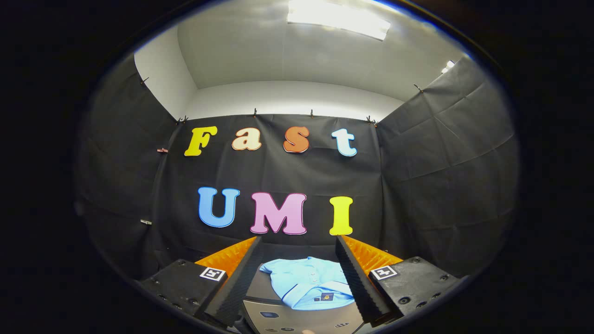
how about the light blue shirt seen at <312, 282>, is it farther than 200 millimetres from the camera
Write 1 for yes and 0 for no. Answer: 1
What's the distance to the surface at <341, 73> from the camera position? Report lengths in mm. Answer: 1828 millimetres.
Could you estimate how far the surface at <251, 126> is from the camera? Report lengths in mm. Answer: 1165 millimetres.
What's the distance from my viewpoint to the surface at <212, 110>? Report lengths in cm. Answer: 172.5 centimetres.
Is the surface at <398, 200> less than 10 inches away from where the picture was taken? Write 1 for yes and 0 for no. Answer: 0
